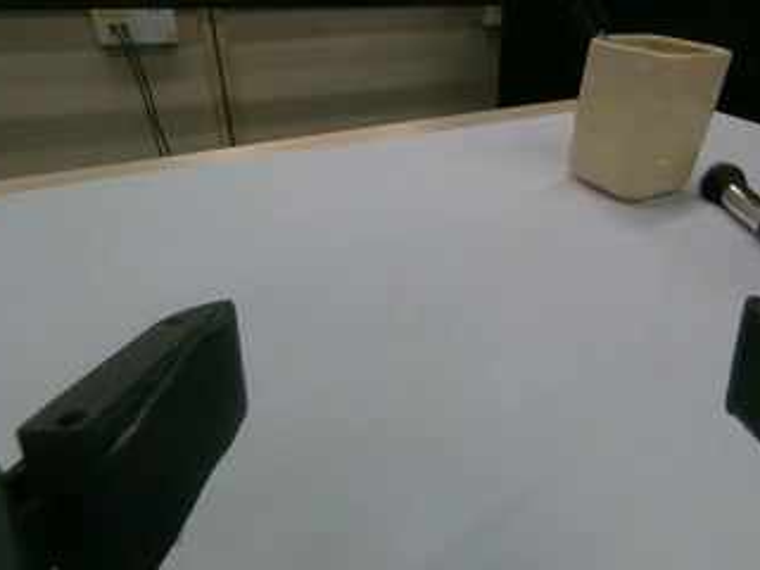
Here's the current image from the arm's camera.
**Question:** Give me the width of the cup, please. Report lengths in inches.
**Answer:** 3.9 in

